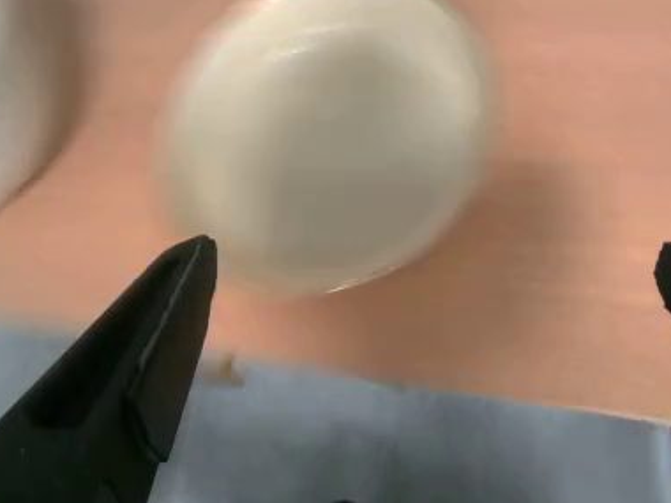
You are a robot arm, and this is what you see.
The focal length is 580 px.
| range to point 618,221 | 224 mm |
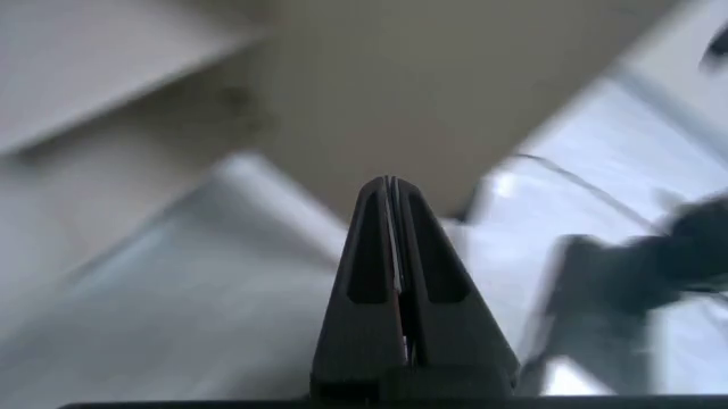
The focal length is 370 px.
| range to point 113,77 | 405 mm |
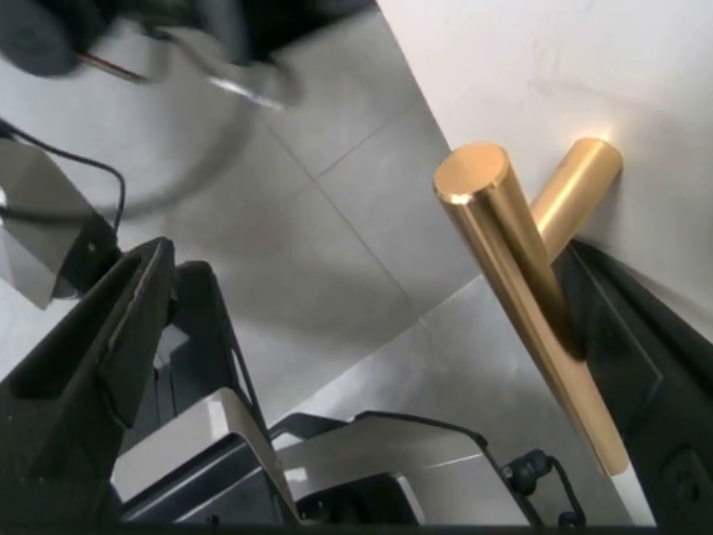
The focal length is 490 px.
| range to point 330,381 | 956 mm |
